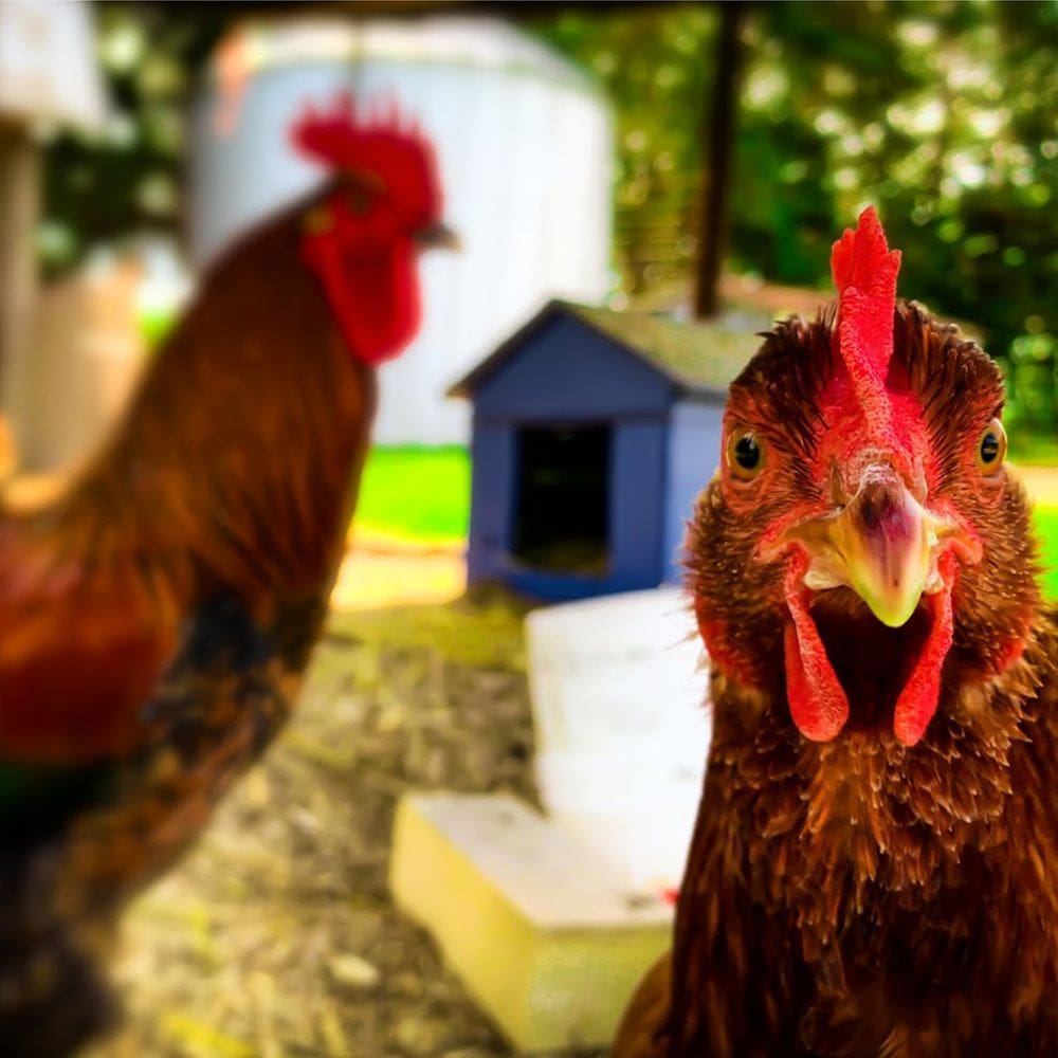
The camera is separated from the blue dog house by 3.53 meters.
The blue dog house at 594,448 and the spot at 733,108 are 0.91 meters apart.
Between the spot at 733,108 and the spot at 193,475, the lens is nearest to the spot at 733,108.
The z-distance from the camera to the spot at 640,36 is 3.85 meters.
